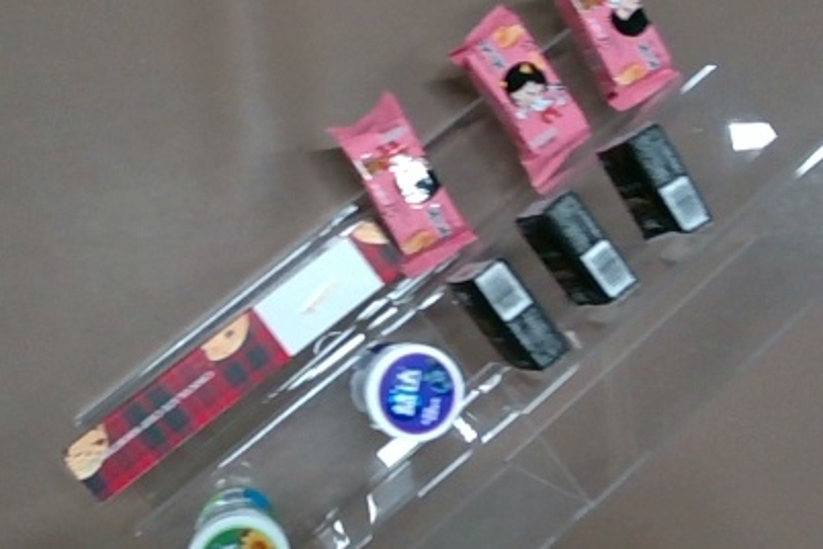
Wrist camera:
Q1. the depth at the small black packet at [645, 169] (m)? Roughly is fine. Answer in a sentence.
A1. The z-distance from the camera to the small black packet at [645, 169] is 0.50m.

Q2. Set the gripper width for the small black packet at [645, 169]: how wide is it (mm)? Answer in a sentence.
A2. The small black packet at [645, 169] measures 44mm across.

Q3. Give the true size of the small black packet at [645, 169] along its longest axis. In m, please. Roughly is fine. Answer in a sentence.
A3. At full length, the small black packet at [645, 169] measures close to 0.07m.

